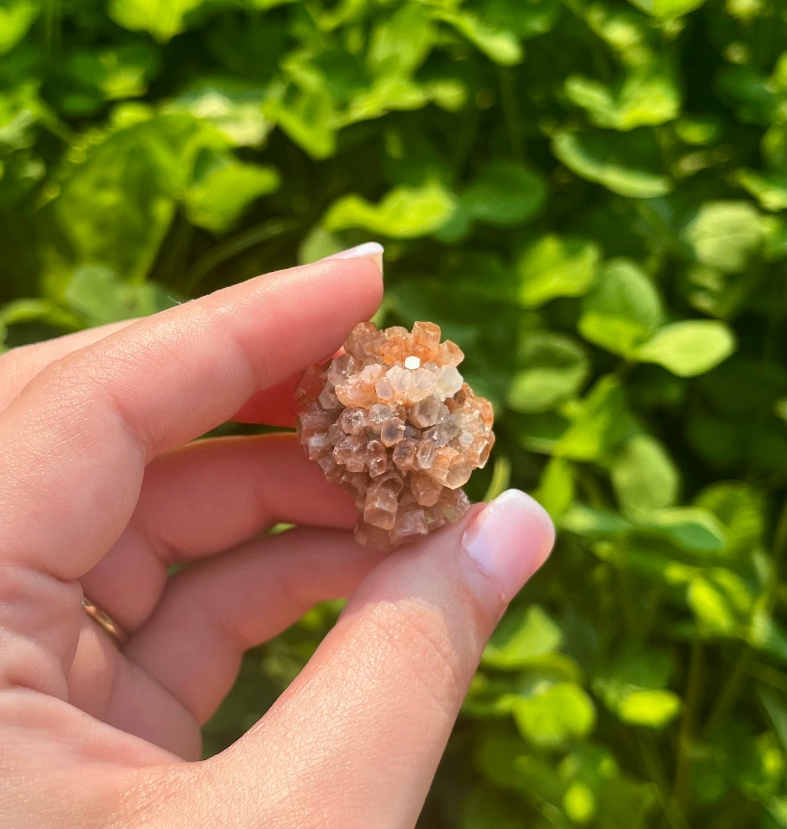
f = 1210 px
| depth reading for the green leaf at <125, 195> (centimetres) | 36.0 |
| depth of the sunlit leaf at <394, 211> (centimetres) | 33.5 |
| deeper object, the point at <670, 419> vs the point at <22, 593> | point at <670, 419> |
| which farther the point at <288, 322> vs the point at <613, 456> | point at <613, 456> |
